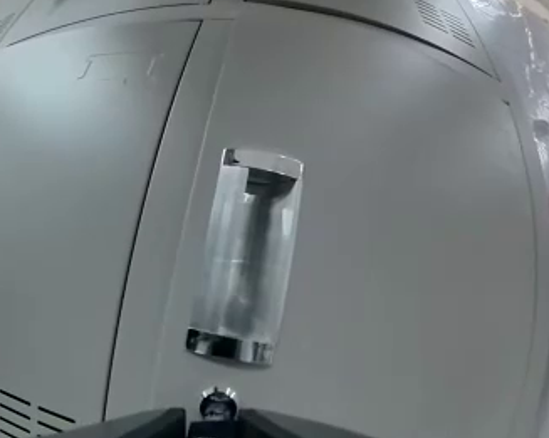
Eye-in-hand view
Query: please estimate depth for the locker door at pixel (x=405, y=286)
I need it in millimeters. Just the number.
Result: 142
Query: Depth to the recessed metal handle, please. I need it in millimeters. Just the number.
Result: 133
